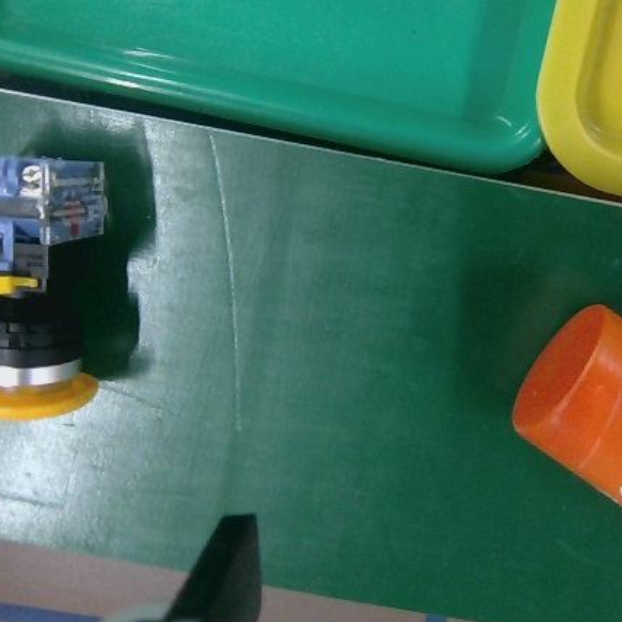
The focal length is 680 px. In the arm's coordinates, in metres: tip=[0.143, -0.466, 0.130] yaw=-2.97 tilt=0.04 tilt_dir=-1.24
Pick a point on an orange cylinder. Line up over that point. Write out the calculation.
Orange cylinder: pixel (608, 401)
Where the gripper would land: (447, 442)
Offset right in the picture ≈ 0.043 m
Offset up in the picture ≈ 0.022 m
Picture right, in the arm's axes = (cos(yaw), sin(yaw)) = (cos(-2.97), sin(-2.97)) = (-0.985, -0.171)
Picture up, in the arm's axes = (-sin(yaw), cos(yaw)) = (0.171, -0.985)
Move = offset right * picture right + offset up * picture up = 0.043 * (-0.985, -0.171) + 0.022 * (0.171, -0.985) = (-0.039, -0.029) m
New position = tip + move = (0.143, -0.466) + (-0.039, -0.029) = (0.104, -0.495) m
Distance to move = sqrt((-0.039)^2 + (-0.029)^2) = 0.049 m
Lined up to begin with (within 0.02 m)? 0.049 >= 0.02, so no
